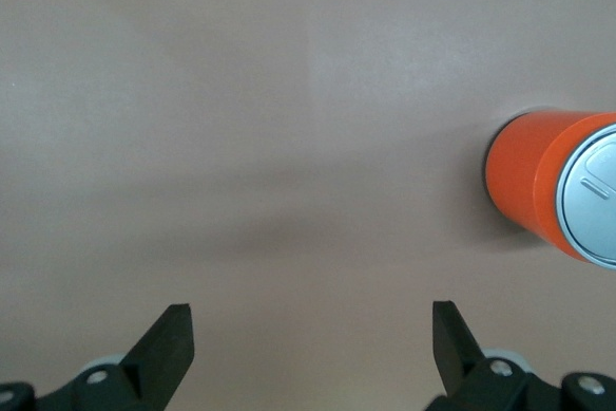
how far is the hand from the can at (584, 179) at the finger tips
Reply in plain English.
The Euclidean distance from the gripper fingertips to the can at (584, 179) is 38.3cm.
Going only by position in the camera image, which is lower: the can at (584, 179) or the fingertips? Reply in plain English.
In the camera image, the fingertips appear lower than the can at (584, 179).
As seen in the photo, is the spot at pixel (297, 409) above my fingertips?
No.
